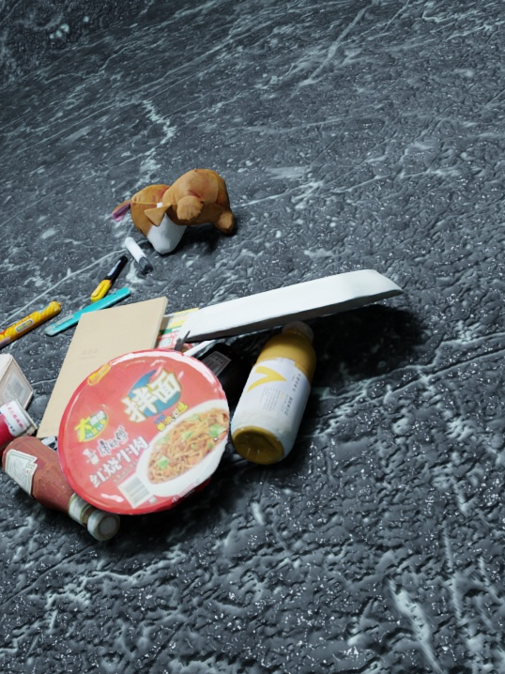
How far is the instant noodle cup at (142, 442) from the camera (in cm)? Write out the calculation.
Edges: (57, 434), (228, 433)
Physical span ≈ 18.6 cm
Span in pixels = sqrt((228 - 57)^2 + (434 - 433)^2) = 171 px
Focal length ≈ 860 px
Distance from the camera = focal length * physical span / span in pixels = 860 * 18.6 / 171 = 93.5 cm
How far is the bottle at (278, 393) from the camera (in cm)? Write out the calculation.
Edges: (299, 321), (252, 462)
Physical span ≈ 16.2 cm
Span in pixels = sqrt((299 - 252)^2 + (462 - 321)^2) = 149 px
Distance from the camera = focal length * physical span / span in pixels = 860 * 16.2 / 149 = 93.5 cm
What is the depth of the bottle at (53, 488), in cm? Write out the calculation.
Edges: (10, 442), (111, 538)
Physical span ≈ 15.8 cm
Span in pixels = sqrt((111 - 10)^2 + (538 - 442)^2) = 139 px
Distance from the camera = focal length * physical span / span in pixels = 860 * 15.8 / 139 = 97.8 cm
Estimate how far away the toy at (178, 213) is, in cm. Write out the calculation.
Edges: (112, 219), (225, 182)
Physical span ≈ 18.9 cm
Span in pixels = sqrt((225 - 112)^2 + (219 - 182)^2) = 119 px
Distance from the camera = focal length * physical span / span in pixels = 860 * 18.9 / 119 = 136.6 cm
